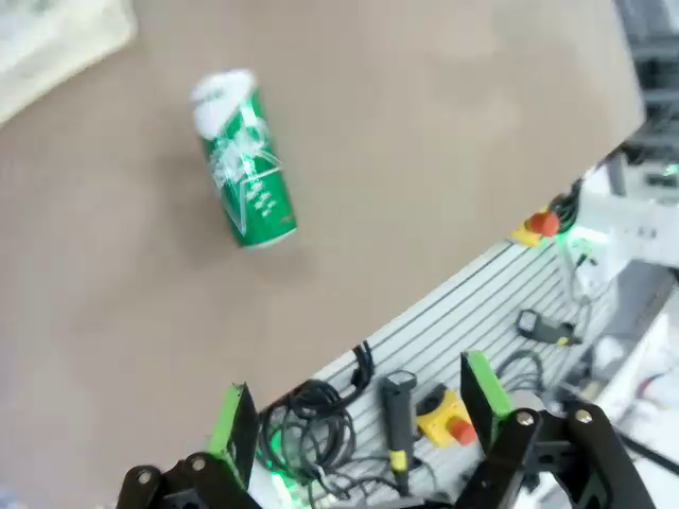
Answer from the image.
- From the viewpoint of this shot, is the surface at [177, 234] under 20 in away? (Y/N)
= Y
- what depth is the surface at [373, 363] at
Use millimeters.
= 555
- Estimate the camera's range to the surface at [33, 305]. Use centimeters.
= 26.0
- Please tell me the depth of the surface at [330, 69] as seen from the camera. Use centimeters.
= 33.0
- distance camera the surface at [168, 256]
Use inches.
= 12.0
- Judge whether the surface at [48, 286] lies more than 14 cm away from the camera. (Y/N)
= Y
